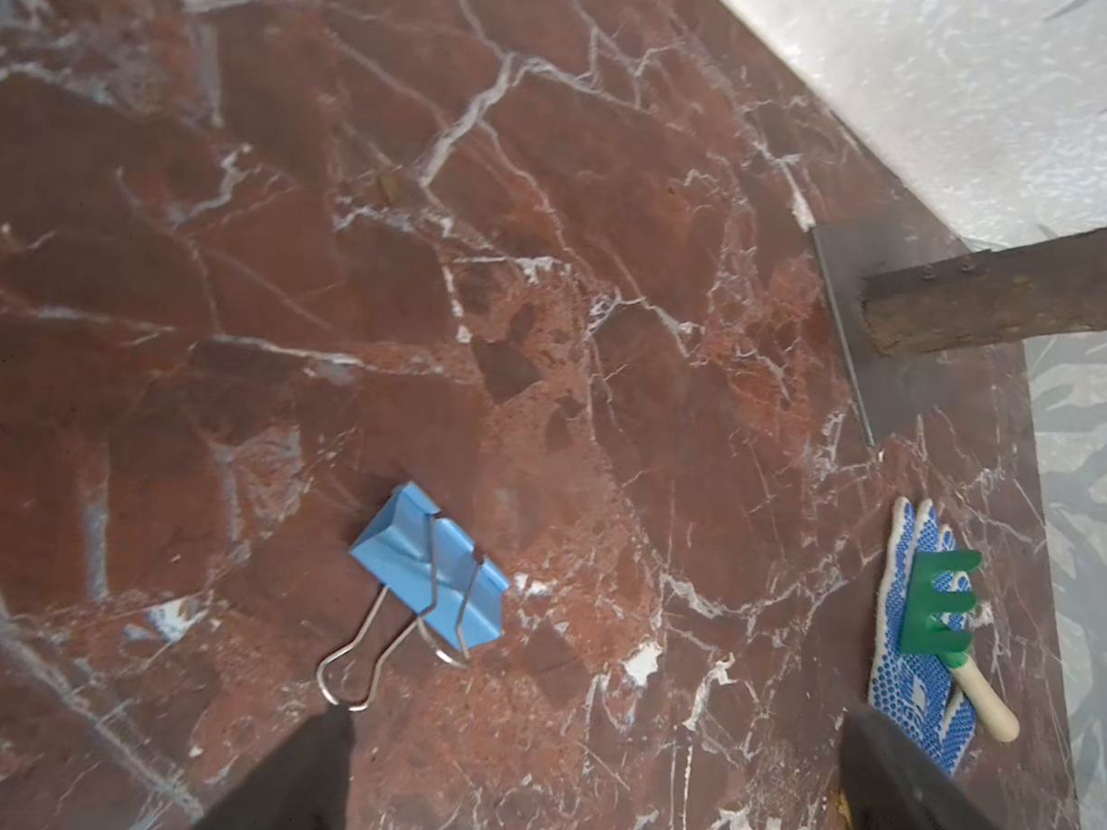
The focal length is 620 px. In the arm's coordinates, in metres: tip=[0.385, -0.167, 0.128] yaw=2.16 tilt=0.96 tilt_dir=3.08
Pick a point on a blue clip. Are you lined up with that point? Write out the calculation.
Blue clip: at (432, 576)
Going straight down, the gripper lands at: (330, 653)
Offset right in the picture ≈ 0.020 m
Offset up in the picture ≈ 0.021 m
Picture right, in the arm's axes = (cos(yaw), sin(yaw)) = (cos(2.16), sin(2.16)) = (-0.556, 0.831)
Picture up, in the arm's axes = (-sin(yaw), cos(yaw)) = (-0.831, -0.556)
Move = offset right · picture right + offset up · picture up = 0.020 · (-0.556, 0.831) + 0.021 · (-0.831, -0.556) = (-0.029, 0.005) m
Goal = tip + move = (0.385, -0.167) + (-0.029, 0.005) = (0.356, -0.162) m
Distance to move = √((-0.029)² + 0.005²) = 0.029 m
Lined up (within 0.02 m)? 0.029 ≥ 0.02, so no
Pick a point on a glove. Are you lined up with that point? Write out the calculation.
Glove: at (912, 678)
Going straight down, the gripper lands at: (330, 653)
Offset right in the picture ≈ 0.362 m
Offset up in the picture ≈ -0.045 m
Picture right, in the arm's axes = (cos(yaw), sin(yaw)) = (cos(2.16), sin(2.16)) = (-0.556, 0.831)
Picture up, in the arm's axes = (-sin(yaw), cos(yaw)) = (-0.831, -0.556)
Move = offset right · picture right + offset up · picture up = 0.362 · (-0.556, 0.831) + (-0.045) · (-0.831, -0.556) = (-0.164, 0.326) m
Goal = tip + move = (0.385, -0.167) + (-0.164, 0.326) = (0.221, 0.159) m
Distance to move = √((-0.164)² + 0.326²) = 0.365 m
Lined up (within 0.02 m)? 0.365 ≥ 0.02, so no
